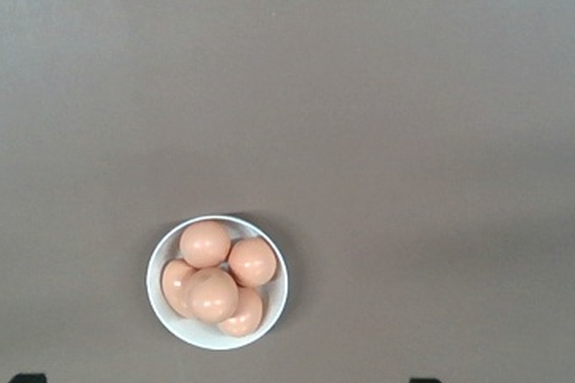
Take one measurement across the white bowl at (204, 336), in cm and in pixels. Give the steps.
Physical span ≈ 11.9 cm
Edge pixels: (146, 282), (286, 282)
Span in pixels = 286 − 146 = 140 px
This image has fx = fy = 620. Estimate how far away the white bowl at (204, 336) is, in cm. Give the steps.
Distance from the camera = focal length × physical span ÷ span in pixels = 620 × 11.9 ÷ 140 = 52.7 cm
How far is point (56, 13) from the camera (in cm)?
52.1
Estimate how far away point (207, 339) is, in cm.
52.8
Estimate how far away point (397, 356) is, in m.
0.576
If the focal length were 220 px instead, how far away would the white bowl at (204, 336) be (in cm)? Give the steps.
Distance from the camera = focal length × physical span ÷ span in pixels = 220 × 11.9 ÷ 140 = 18.7 cm
